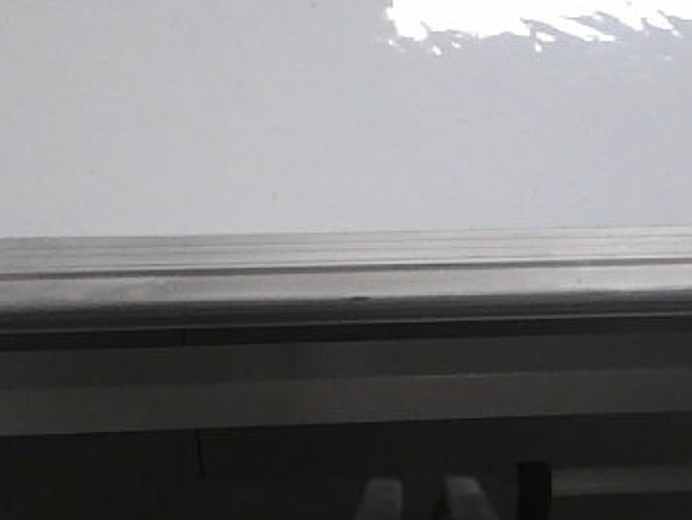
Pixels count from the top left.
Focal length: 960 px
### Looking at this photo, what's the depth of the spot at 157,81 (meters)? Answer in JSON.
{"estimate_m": 0.251}

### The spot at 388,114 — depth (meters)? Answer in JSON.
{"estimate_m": 0.249}

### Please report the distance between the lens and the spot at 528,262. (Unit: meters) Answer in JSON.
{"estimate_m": 0.238}

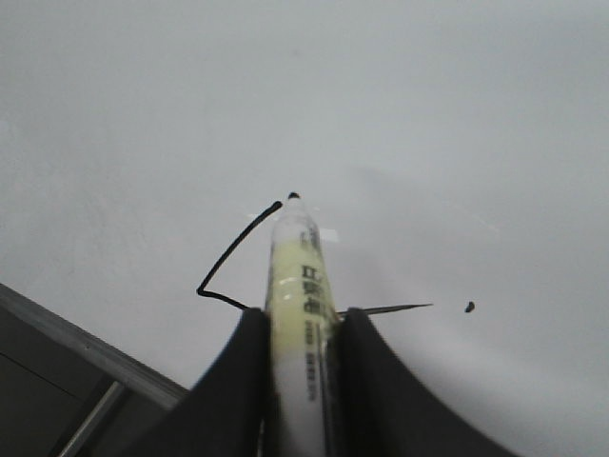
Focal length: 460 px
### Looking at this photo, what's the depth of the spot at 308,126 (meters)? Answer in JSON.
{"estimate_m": 0.231}

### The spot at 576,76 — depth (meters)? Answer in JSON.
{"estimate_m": 0.167}

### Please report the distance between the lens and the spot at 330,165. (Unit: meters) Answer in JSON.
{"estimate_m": 0.225}

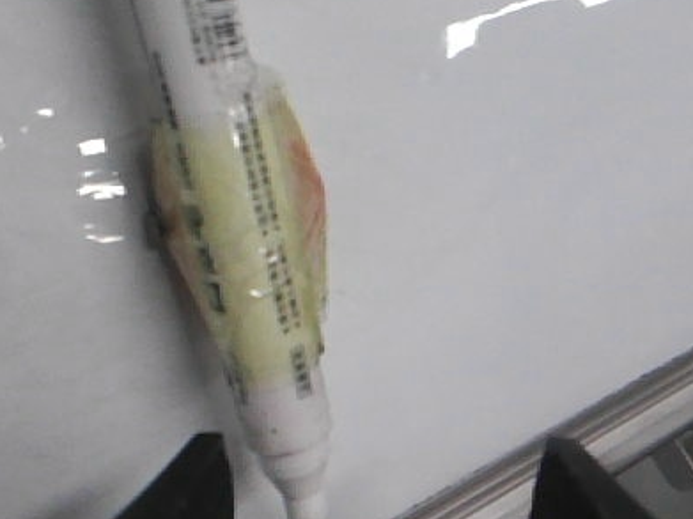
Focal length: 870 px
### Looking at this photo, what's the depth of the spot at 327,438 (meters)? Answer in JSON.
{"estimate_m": 0.155}

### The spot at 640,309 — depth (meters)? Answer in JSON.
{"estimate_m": 0.223}

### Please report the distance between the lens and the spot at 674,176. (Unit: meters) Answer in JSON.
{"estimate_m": 0.219}

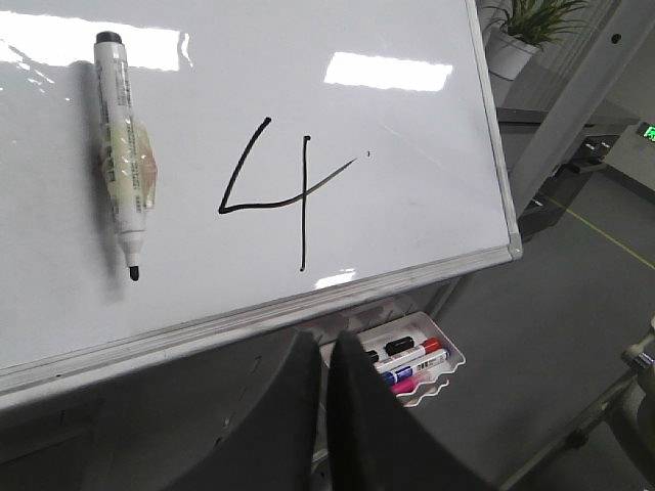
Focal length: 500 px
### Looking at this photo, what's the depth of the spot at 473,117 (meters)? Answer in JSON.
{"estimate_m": 0.558}

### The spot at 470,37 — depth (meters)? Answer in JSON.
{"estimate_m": 0.574}

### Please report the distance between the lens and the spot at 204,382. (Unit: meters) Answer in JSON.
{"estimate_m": 0.429}

